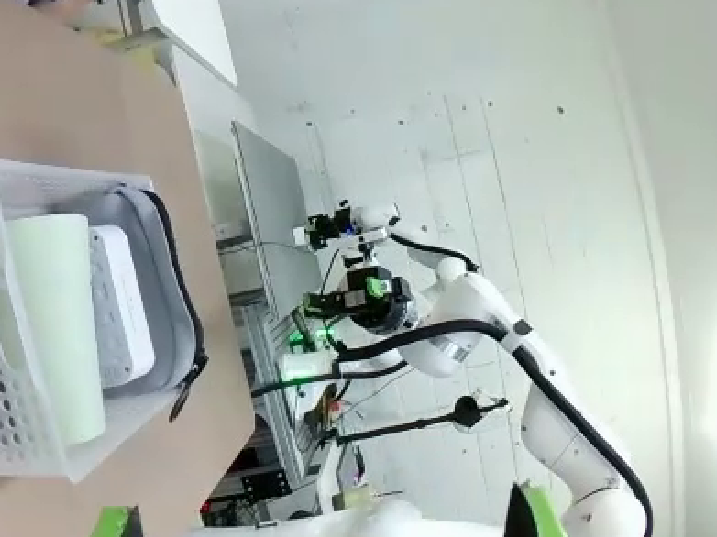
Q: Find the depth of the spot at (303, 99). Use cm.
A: 356.3 centimetres from the camera.
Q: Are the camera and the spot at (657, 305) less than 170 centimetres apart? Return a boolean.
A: False
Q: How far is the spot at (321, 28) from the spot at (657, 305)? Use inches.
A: approx 96.3 inches
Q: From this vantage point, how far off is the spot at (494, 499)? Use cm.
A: I'd say 383.5 centimetres.
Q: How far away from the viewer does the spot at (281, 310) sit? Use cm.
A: Estimated at 213.8 centimetres.
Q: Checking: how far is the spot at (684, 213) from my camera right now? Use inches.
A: 125.5 inches, roughly.
